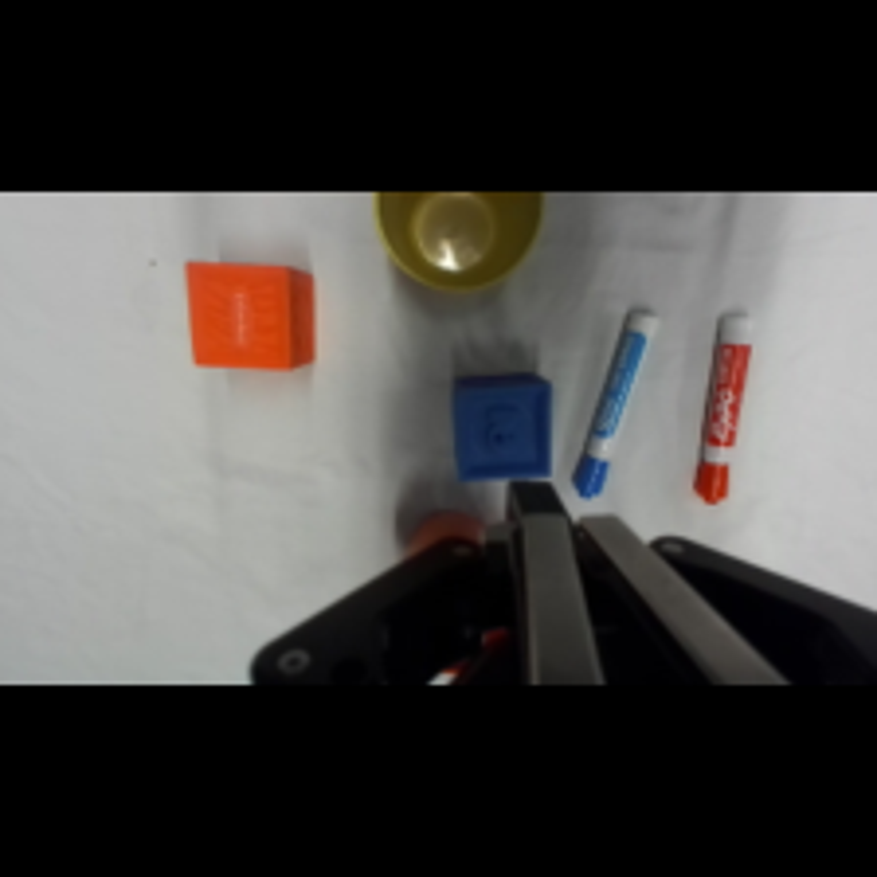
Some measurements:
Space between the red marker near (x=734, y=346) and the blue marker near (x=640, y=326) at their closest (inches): 1.7
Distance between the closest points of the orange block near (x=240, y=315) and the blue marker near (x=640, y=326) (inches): 7.4
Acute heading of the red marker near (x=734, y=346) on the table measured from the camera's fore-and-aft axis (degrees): 0
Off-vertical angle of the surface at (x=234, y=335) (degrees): 87
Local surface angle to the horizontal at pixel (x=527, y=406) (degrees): 3
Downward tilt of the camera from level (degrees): 77
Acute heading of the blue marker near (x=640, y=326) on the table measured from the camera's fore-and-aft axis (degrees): 13
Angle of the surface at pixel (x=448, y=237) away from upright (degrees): 88
